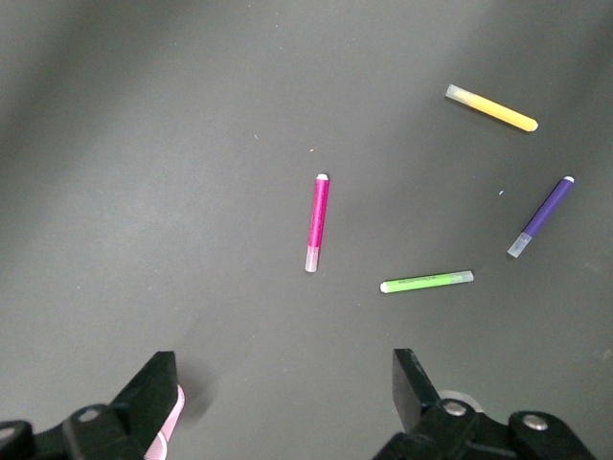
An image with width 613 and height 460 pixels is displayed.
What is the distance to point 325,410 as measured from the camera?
1.874 ft

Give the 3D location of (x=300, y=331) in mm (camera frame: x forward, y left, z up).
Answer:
(542, 13, -142)

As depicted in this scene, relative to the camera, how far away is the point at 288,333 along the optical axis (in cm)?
54.2

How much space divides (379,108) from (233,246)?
0.27 metres

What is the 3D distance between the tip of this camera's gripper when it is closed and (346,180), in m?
0.37

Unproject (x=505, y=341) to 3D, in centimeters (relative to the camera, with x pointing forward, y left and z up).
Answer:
(56.6, -30.1, -16.5)

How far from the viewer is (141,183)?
0.49m

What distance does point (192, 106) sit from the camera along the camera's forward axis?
1.551 feet

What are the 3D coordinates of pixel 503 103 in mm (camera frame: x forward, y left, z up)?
(496, -261, 177)

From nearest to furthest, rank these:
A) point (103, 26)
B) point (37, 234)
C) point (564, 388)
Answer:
point (103, 26) < point (37, 234) < point (564, 388)

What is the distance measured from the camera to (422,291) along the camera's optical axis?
0.54 metres

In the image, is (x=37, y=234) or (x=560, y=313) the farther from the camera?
(x=560, y=313)

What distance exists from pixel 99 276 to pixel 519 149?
607mm

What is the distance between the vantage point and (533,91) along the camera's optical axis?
0.49m

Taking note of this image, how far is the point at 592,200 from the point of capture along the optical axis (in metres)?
0.53

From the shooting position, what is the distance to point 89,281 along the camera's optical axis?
508 mm

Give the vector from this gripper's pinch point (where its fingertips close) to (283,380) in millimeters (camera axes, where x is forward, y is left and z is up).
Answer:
(392, 29, -158)

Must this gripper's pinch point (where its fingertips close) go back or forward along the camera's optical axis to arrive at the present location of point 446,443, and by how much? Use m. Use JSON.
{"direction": "back", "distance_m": 0.075}

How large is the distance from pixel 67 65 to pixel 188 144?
0.557 feet

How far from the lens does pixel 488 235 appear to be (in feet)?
1.75

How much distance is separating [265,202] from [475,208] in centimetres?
29.4

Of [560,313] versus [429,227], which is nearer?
[429,227]

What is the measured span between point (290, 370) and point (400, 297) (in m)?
0.20

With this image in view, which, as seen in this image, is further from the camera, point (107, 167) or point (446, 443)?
point (107, 167)

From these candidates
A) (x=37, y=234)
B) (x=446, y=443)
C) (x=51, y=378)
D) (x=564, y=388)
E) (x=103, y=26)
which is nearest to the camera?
(x=446, y=443)

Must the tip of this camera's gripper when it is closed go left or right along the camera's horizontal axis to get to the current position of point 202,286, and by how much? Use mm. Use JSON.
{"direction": "left", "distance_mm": 140}

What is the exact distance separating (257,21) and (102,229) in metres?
0.34
